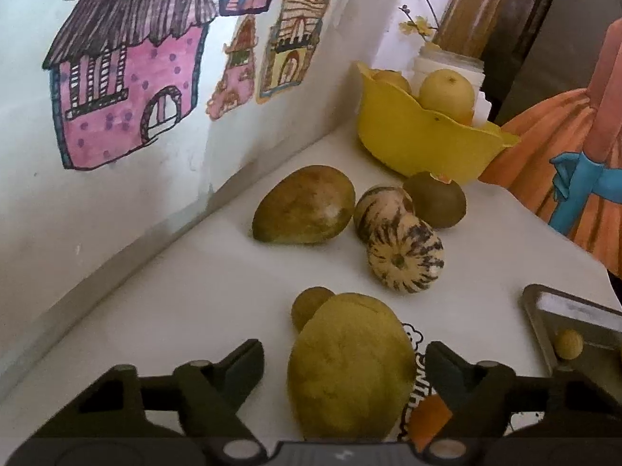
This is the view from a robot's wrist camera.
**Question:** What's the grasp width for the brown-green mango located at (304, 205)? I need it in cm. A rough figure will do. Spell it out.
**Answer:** Six centimetres.

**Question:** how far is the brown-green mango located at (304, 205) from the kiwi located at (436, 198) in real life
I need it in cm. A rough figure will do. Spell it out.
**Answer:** Fifteen centimetres.

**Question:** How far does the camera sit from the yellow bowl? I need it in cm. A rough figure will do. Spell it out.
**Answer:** Thirty-four centimetres.

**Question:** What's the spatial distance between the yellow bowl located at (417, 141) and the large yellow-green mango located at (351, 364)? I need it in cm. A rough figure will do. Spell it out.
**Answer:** Twenty-eight centimetres.

